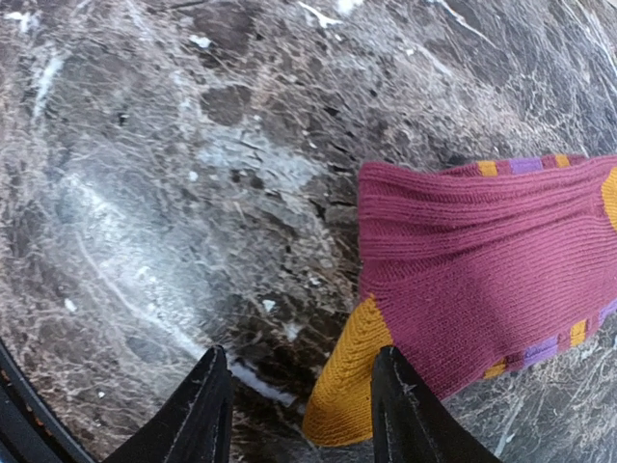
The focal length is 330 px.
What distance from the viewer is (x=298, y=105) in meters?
0.105

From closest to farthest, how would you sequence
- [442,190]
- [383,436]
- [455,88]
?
[383,436], [442,190], [455,88]

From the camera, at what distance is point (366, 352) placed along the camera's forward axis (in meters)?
0.091

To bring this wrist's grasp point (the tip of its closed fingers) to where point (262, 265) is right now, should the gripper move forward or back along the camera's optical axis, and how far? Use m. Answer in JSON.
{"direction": "forward", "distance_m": 0.021}

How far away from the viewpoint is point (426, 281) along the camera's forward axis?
0.091 meters

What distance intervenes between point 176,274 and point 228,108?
5.6cm

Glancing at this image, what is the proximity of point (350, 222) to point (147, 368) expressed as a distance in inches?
3.31

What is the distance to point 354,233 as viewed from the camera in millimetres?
105

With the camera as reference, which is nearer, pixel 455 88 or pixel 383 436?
pixel 383 436

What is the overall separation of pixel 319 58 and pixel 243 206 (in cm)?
5.9

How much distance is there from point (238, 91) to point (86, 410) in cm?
12.9

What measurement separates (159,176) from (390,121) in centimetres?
8.0

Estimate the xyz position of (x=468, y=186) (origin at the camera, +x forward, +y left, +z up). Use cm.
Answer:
(8.8, -5.0, 1.3)

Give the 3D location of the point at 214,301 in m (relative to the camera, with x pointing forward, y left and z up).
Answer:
(0.100, 0.027, -0.022)

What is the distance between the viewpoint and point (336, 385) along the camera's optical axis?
9.1 centimetres

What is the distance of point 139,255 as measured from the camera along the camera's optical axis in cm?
9.8

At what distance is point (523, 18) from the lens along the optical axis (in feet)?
0.388

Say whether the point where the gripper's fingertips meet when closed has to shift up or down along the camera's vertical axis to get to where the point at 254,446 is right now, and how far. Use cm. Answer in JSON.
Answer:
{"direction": "down", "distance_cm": 4.5}

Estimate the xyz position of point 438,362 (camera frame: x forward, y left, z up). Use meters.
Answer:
(0.093, -0.044, -0.041)

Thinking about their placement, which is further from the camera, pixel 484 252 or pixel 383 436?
pixel 484 252

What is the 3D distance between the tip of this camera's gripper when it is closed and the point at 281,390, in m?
0.031

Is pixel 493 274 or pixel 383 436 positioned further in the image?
pixel 493 274

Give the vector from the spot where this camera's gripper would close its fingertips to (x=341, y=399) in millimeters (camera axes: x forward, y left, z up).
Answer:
(11, -12, -21)

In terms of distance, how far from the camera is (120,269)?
0.319 feet

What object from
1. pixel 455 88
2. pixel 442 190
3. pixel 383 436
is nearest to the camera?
pixel 383 436

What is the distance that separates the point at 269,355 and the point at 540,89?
164 mm

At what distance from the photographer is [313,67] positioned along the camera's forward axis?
10.6 cm
